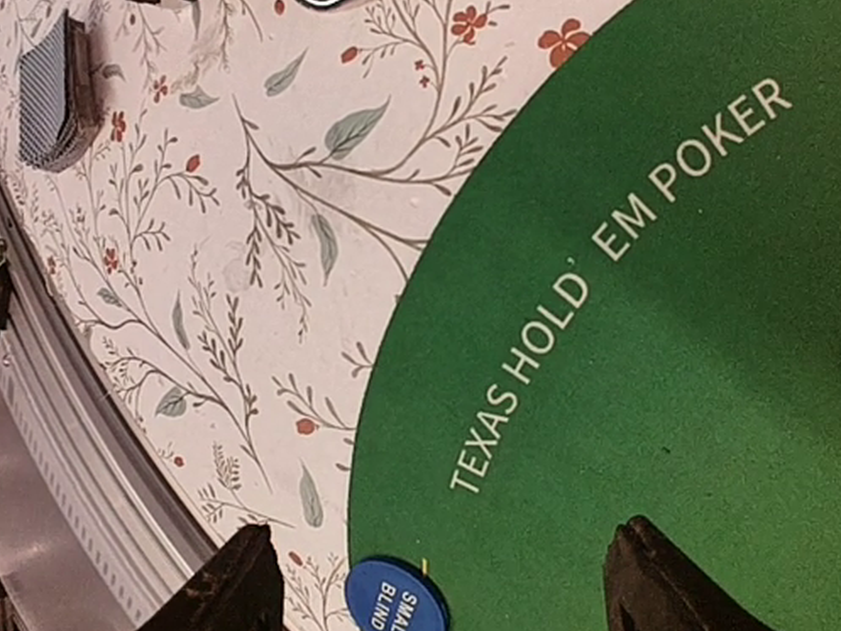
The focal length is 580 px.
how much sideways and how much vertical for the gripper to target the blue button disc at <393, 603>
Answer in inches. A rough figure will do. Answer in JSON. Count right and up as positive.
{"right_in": -1, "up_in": -5}
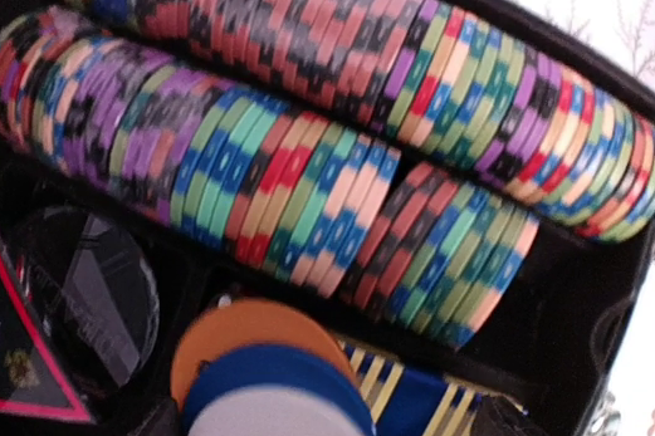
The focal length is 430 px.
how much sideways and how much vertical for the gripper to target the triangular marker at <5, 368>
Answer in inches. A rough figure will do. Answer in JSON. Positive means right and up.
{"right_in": -4, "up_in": 0}
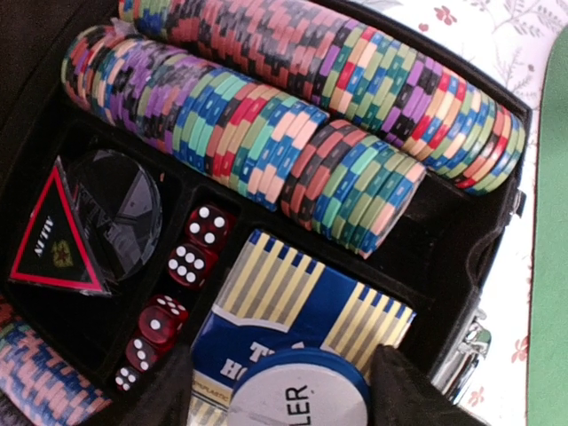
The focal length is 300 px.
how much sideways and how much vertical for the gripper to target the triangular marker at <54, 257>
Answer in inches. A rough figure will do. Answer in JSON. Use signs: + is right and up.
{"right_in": -4, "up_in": 1}
